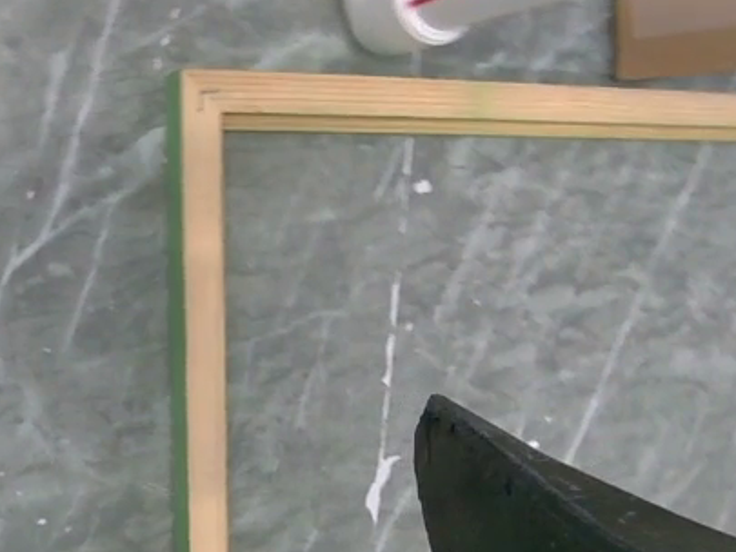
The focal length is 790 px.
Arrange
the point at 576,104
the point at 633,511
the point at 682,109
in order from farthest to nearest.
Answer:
the point at 682,109, the point at 576,104, the point at 633,511

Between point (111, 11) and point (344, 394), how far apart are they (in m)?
0.182

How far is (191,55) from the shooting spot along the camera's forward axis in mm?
291

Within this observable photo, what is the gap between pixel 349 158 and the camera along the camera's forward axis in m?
0.330

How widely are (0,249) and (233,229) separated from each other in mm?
90

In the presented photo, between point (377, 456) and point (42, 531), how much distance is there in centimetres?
14.9

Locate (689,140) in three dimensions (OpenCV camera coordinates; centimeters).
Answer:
(15.4, -6.6, 42.3)

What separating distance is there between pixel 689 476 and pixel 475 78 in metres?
0.255

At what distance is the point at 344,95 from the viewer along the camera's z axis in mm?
304

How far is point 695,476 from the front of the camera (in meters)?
0.462

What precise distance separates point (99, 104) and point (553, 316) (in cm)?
23.4

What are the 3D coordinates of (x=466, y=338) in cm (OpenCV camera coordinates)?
(4.3, 2.9, 37.2)

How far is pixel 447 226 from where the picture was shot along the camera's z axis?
1.177 ft

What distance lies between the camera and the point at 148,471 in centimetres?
30.2

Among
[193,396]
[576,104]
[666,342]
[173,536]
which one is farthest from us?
[666,342]

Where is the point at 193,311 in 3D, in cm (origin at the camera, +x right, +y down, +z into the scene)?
(-6.4, 1.3, 28.0)

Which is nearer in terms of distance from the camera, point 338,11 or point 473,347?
point 338,11

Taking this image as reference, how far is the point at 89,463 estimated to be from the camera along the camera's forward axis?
0.950ft

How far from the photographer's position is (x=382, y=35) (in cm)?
29.8

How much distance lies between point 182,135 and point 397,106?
0.290 feet

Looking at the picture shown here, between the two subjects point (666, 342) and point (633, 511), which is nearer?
point (633, 511)

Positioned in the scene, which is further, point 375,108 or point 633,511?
point 375,108

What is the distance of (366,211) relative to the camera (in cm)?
33.7
